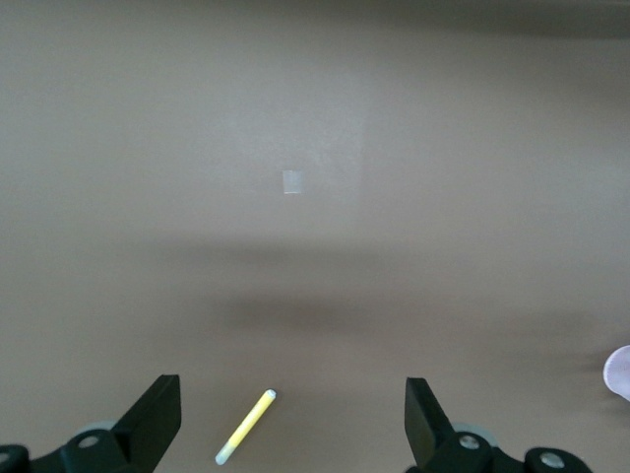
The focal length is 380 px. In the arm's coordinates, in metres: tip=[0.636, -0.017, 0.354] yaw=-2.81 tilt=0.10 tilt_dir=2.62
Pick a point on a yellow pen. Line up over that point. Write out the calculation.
Yellow pen: at (268, 396)
Spot straight below the gripper: (293, 244)
Offset right in the picture ≈ -0.043 m
Offset up in the picture ≈ -0.217 m
Picture right, in the arm's axes = (cos(yaw), sin(yaw)) = (cos(-2.81), sin(-2.81)) = (-0.946, -0.326)
Picture up, in the arm's axes = (-sin(yaw), cos(yaw)) = (0.326, -0.946)
Move = offset right × picture right + offset up × picture up = -0.043 × (-0.946, -0.326) + (-0.217) × (0.326, -0.946) = (-0.030, 0.219) m
Goal = tip + move = (0.636, -0.017) + (-0.030, 0.219) = (0.606, 0.202) m
Distance to move = √((-0.030)² + 0.219²) = 0.221 m
Lined up before moving (within 0.02 m)? 0.221 ≥ 0.02, so no
